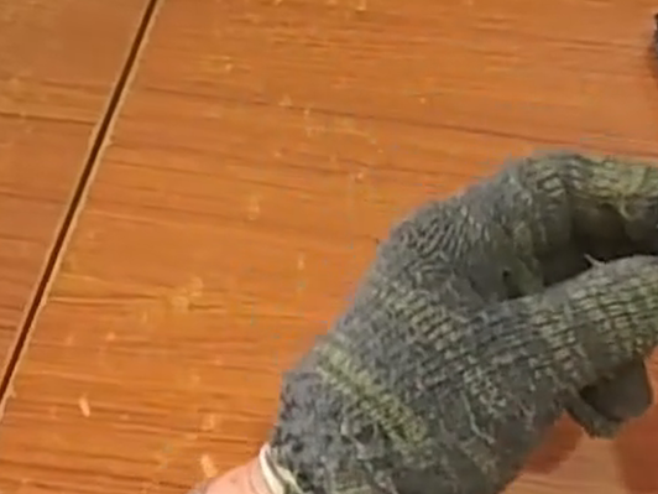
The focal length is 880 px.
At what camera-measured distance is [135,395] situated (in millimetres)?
347

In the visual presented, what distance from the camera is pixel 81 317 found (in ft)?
1.189

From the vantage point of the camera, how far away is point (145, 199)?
380mm

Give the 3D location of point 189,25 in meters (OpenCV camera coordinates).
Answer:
(-0.064, -0.104, 0.414)

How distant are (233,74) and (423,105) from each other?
88 millimetres

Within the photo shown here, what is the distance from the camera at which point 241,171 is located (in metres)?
0.381

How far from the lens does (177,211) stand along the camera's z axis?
37.6cm

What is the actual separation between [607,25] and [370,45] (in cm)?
11.3

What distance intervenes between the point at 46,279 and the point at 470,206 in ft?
0.640

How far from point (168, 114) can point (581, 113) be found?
0.606ft

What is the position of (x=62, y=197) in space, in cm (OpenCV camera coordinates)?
(-11.1, -2.2, 38.5)

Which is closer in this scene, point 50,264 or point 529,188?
point 529,188

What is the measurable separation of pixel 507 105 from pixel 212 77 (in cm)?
13.5

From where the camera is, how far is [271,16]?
415mm

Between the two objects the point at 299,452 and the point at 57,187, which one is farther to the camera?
the point at 57,187

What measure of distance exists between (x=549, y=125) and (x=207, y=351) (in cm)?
17.5

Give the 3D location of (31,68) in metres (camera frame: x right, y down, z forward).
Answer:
(-0.135, -0.082, 0.418)

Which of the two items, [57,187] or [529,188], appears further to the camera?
[57,187]

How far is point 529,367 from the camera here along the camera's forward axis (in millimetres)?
232

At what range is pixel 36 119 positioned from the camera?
0.406 m

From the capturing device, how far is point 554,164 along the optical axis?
255 millimetres
